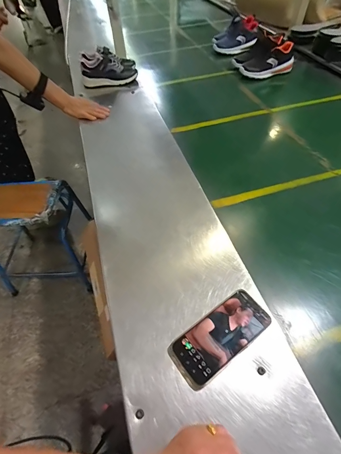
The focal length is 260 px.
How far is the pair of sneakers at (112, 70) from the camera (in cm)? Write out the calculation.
Opposite edges: (81, 71), (137, 71)
True size across the view ≈ 22.8 cm
Size in pixels = 137 - 81 = 56 px
Distance from the camera = focal length * true size / size in pixels = 260 * 22.8 / 56 = 105.9 cm
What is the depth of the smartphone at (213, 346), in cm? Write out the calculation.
Opposite edges: (180, 372), (256, 302)
True size across the view ≈ 16.9 cm
Size in pixels = sqrt((256 - 180)^2 + (372 - 302)^2) = 103 px
Distance from the camera = focal length * true size / size in pixels = 260 * 16.9 / 103 = 42.7 cm
